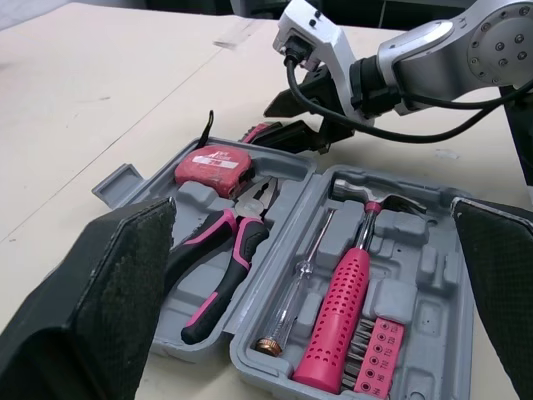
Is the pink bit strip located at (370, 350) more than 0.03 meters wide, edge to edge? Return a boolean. false
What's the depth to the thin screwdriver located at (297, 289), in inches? 9.4 inches
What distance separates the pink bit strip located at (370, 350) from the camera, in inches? 8.0 inches
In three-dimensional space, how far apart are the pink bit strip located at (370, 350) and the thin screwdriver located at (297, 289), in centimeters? 5.8 centimeters
